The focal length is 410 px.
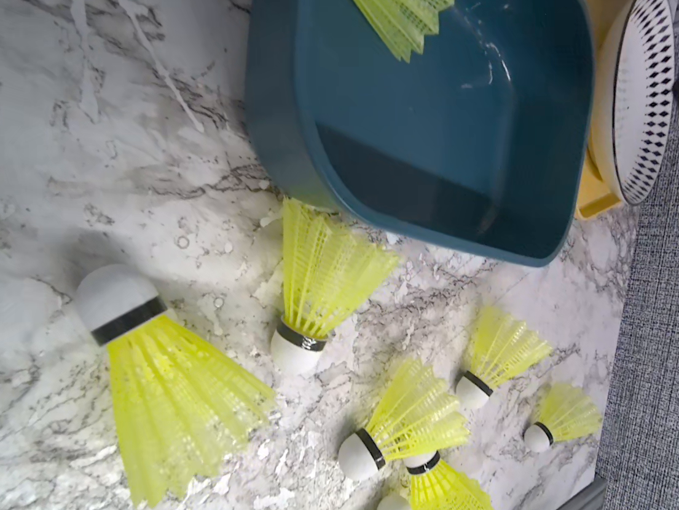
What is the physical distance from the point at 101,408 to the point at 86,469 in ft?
0.08

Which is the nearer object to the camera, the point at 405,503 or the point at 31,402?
the point at 31,402

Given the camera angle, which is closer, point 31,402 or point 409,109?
point 31,402

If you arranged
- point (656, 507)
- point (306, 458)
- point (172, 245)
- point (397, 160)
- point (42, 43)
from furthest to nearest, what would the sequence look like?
point (656, 507)
point (397, 160)
point (306, 458)
point (172, 245)
point (42, 43)

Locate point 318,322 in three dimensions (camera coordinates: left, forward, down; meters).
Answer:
(0.009, 0.198, 0.032)

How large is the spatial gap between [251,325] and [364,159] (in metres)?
0.11

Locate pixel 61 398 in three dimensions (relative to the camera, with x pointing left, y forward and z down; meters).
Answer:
(0.107, 0.163, 0.053)

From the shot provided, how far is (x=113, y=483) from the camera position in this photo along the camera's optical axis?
0.17 meters

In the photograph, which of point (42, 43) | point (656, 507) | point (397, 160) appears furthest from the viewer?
point (656, 507)

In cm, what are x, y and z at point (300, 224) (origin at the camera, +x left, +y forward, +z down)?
(1.6, 18.6, -1.2)

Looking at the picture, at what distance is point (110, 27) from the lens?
0.553ft

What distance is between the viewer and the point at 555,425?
409 mm

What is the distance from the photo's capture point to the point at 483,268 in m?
0.34

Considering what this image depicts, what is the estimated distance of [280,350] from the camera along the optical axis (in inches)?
7.99

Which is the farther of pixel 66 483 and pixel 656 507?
pixel 656 507

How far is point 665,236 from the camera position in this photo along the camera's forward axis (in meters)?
0.63

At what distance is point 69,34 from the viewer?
16.1cm

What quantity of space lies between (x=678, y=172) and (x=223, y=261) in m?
0.74

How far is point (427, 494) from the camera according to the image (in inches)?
10.71

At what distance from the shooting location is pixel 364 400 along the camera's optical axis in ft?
0.87

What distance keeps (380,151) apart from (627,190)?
1.249 ft

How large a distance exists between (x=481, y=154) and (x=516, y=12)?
0.279 feet

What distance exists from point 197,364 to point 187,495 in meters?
0.08
